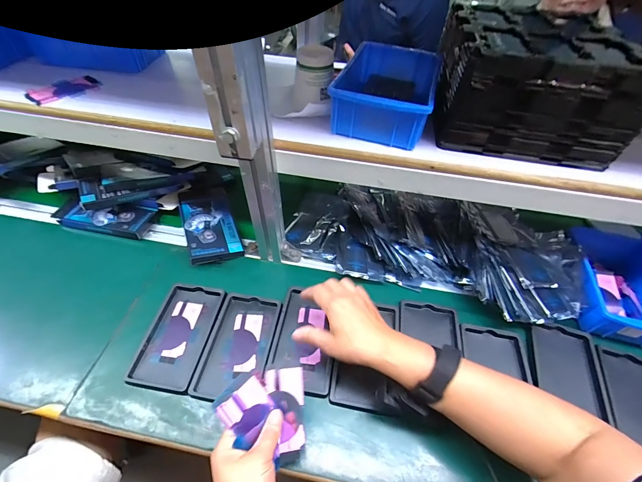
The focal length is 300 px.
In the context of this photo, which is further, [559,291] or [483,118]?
[559,291]

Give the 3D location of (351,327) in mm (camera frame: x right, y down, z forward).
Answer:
(35, 100, 353)

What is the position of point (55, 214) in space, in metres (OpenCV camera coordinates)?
(-0.521, -0.053, 0.596)

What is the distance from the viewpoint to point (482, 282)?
50.1 cm

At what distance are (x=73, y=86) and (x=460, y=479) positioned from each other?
0.787m

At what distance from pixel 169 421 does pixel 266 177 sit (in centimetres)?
34.7

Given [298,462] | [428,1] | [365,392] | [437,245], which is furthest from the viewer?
[428,1]

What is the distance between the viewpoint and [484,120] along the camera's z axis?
384mm

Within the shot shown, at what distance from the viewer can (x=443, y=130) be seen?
1.355ft

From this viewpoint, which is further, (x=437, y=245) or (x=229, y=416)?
(x=437, y=245)

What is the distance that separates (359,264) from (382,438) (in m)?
0.257

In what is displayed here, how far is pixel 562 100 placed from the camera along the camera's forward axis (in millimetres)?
348

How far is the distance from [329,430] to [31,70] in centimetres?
72.7

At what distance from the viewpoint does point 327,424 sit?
1.324 feet

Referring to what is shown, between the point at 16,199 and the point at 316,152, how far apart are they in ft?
2.270

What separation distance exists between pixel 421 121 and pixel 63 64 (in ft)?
1.956

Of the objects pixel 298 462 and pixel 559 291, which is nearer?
pixel 298 462

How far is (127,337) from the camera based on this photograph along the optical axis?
1.522 feet

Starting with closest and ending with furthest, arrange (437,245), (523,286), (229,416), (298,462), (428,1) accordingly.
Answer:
(229,416) < (298,462) < (523,286) < (437,245) < (428,1)

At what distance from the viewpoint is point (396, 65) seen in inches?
19.70

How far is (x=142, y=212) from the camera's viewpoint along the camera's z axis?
1.996ft

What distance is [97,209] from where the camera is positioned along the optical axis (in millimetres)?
601

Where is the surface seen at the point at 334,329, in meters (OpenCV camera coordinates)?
(0.016, 0.106, 0.364)
